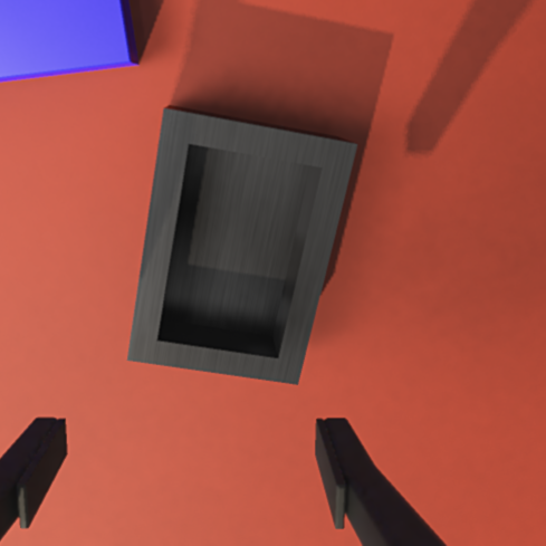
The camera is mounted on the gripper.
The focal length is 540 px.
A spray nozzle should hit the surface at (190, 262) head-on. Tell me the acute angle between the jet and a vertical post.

Approx. 0 degrees.

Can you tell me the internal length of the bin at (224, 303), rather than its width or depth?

Approx. 6.2 cm.

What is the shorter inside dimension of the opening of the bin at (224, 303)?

Approx. 3.9 cm.

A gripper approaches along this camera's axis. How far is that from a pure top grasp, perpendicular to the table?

Approx. 21 degrees.

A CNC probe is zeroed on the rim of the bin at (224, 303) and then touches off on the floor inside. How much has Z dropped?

Approx. 1.6 cm.

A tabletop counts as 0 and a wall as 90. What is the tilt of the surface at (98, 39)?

Approx. 0 degrees.

